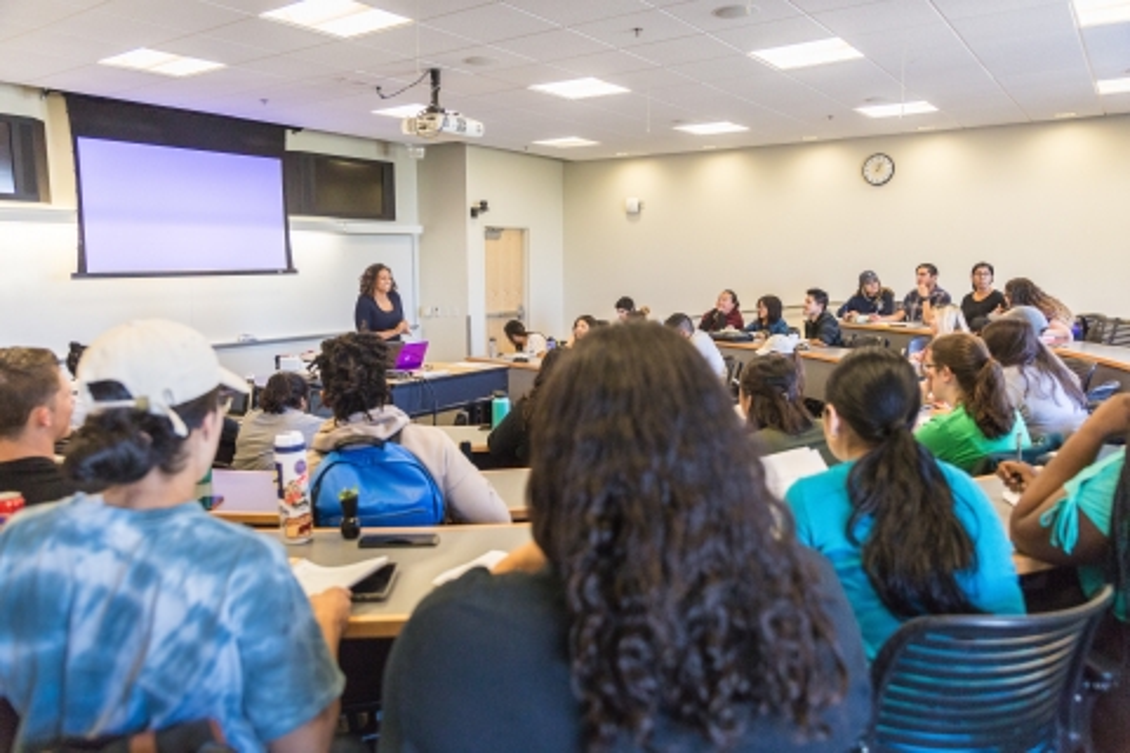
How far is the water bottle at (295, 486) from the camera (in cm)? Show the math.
Endpoints: (289, 430), (297, 543)
Physical size ~ 28.0 cm
Apparent size = sqrt((297 - 289)**2 + (543 - 430)**2) = 113 px
Focal length ~ 790 px
Depth = focal length * physical size / apparent size = 790 * 28.0 / 113 = 195.8 cm
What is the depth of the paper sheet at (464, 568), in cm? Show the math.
Endpoints: (432, 586), (507, 552)
Physical size ~ 18.2 cm
Apparent size = sqrt((507 - 432)**2 + (586 - 552)**2) = 82 px
Depth = focal length * physical size / apparent size = 790 * 18.2 / 82 = 175.3 cm
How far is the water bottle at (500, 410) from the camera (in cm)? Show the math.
Endpoints: (496, 391), (496, 427)
Physical size ~ 17.2 cm
Apparent size = 427 - 391 = 36 px
Depth = focal length * physical size / apparent size = 790 * 17.2 / 36 = 377.4 cm
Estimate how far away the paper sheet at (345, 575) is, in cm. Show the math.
Endpoints: (290, 565), (388, 563)
Physical size ~ 21.1 cm
Apparent size = sqrt((388 - 290)**2 + (565 - 563)**2) = 98 px
Depth = focal length * physical size / apparent size = 790 * 21.1 / 98 = 170.1 cm
